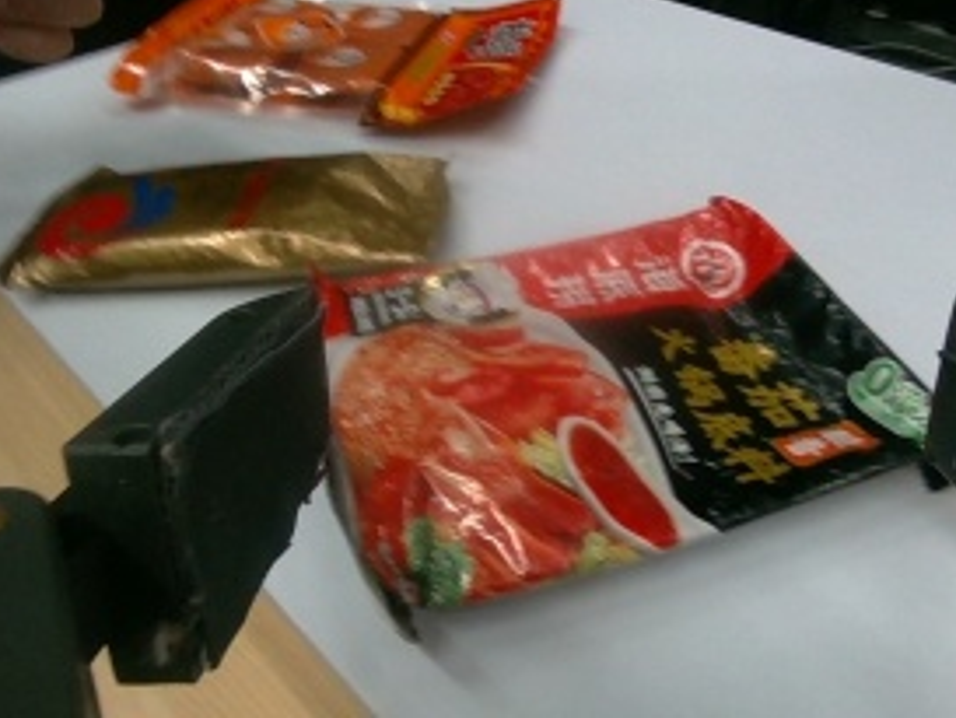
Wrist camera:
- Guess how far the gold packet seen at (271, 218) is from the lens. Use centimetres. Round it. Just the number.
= 34
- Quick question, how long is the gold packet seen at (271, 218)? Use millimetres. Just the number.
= 188
